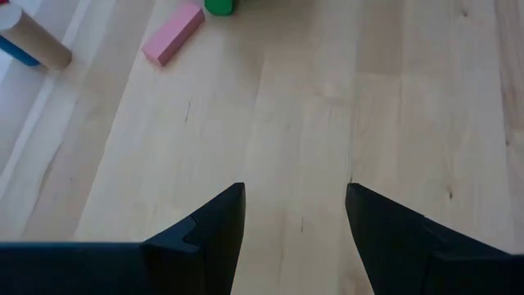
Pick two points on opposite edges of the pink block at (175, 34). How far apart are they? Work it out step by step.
Real span ≈ 2.7 cm
Edge pixels: (164, 24), (183, 41)
Span in pixels = √((183 − 164)² + (41 − 24)²) = 25 px
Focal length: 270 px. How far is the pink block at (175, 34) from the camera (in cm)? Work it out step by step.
Depth = focal length × real span / span in pixels = 270 × 2.7 / 25 = 29.2 cm
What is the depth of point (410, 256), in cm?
6.4
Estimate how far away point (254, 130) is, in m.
0.255
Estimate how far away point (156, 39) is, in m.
0.274
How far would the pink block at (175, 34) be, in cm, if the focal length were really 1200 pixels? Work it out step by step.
Depth = focal length × real span / span in pixels = 1200 × 2.7 / 25 = 129.6 cm
